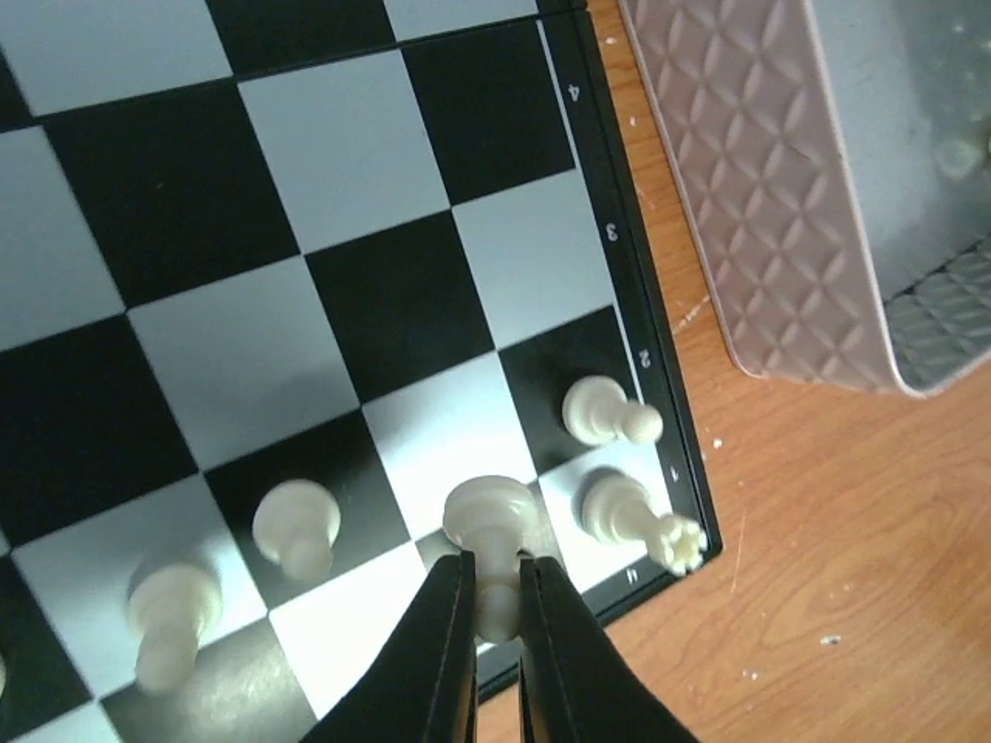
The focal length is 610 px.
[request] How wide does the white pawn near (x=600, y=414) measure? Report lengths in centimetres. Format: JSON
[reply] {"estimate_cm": 1.4}
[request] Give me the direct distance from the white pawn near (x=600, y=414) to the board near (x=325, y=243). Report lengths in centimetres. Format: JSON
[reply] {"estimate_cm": 6.7}
